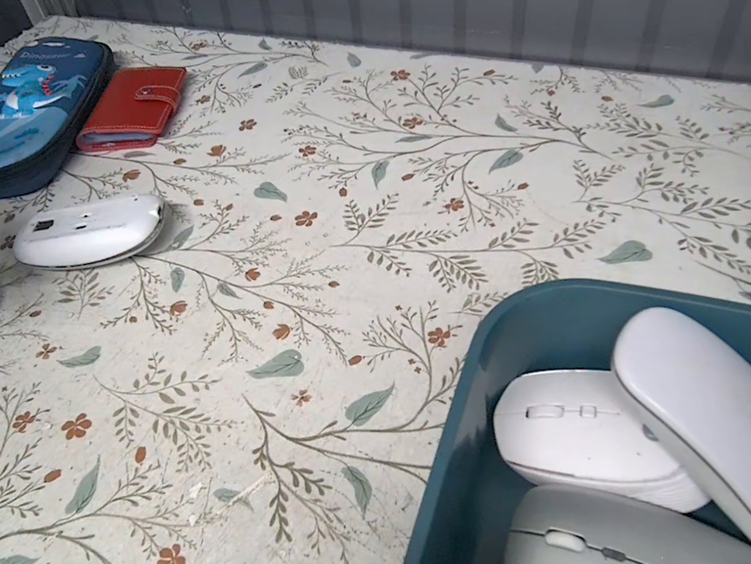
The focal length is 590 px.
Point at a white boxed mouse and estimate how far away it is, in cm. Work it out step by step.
Position in the image: (80, 236)
Endpoints: (14, 250), (163, 217)
Size in pixels = √((163 - 14)² + (250 - 217)²) = 153 px
Real size ≈ 11.0 cm
Distance from the camera = focal length × real size / size in pixels = 590 × 11.0 / 153 = 42.4 cm
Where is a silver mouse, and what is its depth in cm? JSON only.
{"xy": [603, 563], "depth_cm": 23.1}
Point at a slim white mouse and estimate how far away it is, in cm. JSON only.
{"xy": [720, 417], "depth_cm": 23.0}
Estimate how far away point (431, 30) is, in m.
0.569
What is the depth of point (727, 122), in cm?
43.6
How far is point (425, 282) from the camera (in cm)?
37.8
